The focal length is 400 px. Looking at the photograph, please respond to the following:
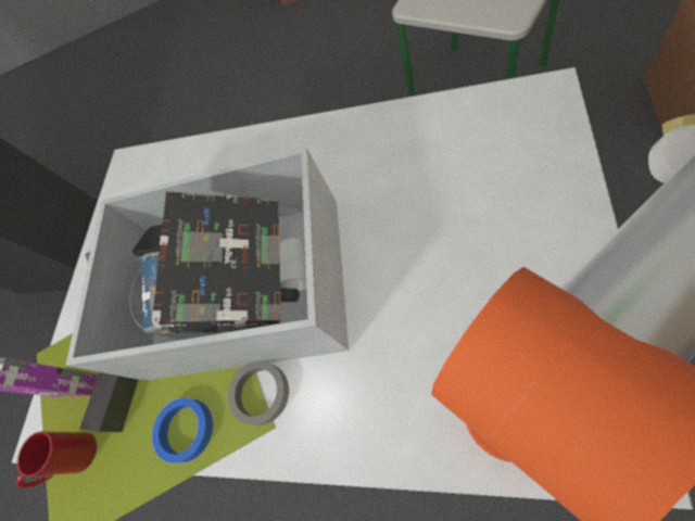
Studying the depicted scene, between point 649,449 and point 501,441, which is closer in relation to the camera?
point 649,449

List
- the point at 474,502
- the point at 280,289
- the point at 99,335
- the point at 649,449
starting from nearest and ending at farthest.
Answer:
1. the point at 649,449
2. the point at 280,289
3. the point at 99,335
4. the point at 474,502

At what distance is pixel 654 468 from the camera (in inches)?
6.28

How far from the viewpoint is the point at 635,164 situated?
4.476 feet

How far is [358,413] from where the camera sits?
2.088ft

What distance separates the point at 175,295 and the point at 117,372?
0.811ft

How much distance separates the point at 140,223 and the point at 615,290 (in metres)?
0.813

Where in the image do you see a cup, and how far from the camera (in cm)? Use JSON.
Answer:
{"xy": [293, 264], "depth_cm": 69.1}

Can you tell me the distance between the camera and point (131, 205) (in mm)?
746

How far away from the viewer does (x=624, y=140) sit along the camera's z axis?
1.408 m

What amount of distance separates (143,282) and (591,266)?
0.607 meters

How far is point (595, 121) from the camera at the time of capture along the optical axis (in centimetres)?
146.8

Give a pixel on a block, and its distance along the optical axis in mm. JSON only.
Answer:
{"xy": [109, 403], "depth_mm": 701}

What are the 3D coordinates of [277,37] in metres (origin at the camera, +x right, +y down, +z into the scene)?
(-0.376, -1.197, 2.162)

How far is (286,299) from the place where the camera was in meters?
0.610

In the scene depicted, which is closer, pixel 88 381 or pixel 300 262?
pixel 300 262

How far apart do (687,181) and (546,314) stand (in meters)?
0.144

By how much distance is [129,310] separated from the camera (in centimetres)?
74.2

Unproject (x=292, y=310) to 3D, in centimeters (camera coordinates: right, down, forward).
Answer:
(-10.0, 9.2, 73.2)

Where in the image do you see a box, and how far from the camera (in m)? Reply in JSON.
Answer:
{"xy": [217, 264], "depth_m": 0.588}
